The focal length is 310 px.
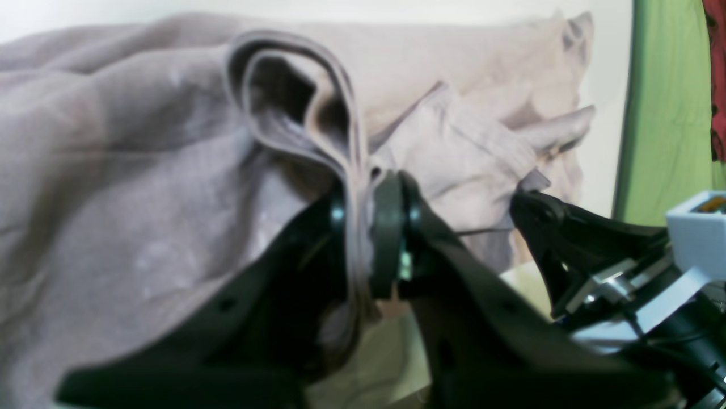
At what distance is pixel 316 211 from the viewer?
9.8cm

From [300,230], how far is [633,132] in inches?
17.11

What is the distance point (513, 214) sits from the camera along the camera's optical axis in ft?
0.758

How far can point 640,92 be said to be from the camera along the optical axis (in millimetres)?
351

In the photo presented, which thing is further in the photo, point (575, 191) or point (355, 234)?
point (575, 191)

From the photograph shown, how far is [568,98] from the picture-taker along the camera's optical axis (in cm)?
26.1

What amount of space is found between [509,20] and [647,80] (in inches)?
10.05

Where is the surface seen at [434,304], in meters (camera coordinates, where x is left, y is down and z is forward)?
(-0.018, 0.026, 0.084)

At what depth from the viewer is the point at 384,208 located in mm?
95

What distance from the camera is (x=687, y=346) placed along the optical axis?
15.0 cm

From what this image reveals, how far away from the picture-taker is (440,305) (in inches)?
3.17

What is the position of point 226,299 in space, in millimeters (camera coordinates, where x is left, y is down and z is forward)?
(30, 19, 65)

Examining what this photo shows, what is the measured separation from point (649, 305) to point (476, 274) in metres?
0.150

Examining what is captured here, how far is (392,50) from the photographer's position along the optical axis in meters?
0.177

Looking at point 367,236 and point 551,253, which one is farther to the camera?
point 551,253

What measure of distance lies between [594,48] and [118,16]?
0.368m

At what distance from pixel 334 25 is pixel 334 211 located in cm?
12.4

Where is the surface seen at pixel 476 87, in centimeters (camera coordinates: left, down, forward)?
(-7.2, -8.1, 20.8)

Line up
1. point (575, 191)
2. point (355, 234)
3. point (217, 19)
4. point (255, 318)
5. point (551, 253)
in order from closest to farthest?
1. point (255, 318)
2. point (355, 234)
3. point (217, 19)
4. point (551, 253)
5. point (575, 191)

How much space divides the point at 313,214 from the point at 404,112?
0.320 feet

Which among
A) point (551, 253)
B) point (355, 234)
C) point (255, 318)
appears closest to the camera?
point (255, 318)

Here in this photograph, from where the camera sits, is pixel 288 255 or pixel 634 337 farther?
pixel 634 337

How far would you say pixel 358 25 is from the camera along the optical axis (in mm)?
173
